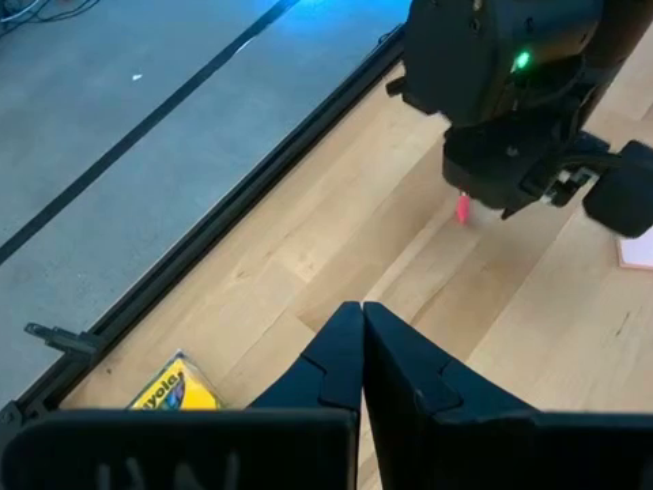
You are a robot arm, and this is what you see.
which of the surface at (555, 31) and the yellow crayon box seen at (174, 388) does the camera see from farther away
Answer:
the yellow crayon box seen at (174, 388)
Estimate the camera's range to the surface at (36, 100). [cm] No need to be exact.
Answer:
around 193 cm
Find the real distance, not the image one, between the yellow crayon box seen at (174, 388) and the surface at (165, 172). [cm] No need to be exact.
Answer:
around 139 cm
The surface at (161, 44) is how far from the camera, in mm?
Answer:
around 2001 mm
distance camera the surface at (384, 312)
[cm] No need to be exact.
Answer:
around 10 cm
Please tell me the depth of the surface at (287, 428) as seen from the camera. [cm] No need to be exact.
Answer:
around 3 cm
